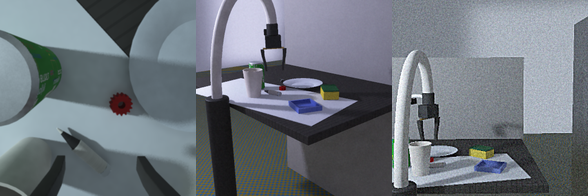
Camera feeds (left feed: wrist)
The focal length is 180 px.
Would you say the can at (2,76) or the gear at (123,106) is farther from the camera? -> the gear
closer one? the marker at (87,154) / the cup at (13,171) -> the cup
How far away does the plate at (179,64) sit from the point where this was shot (cm)? A rough figure will do. -> about 24cm
Depth of the spot at (39,145) from the viewer (cm)? A rough figure will do. -> about 23cm
Report the point-to-point distance between the cup at (13,171) and the gear at (123,106). (in cm) A rough figure will do. -> about 15cm
How far away from the viewer does the spot at (65,154) sit (cm)? A rough figure will do. -> about 25cm
what is distance of the spot at (176,132) to the camera
(in cm) A rough figure will do. -> about 26cm
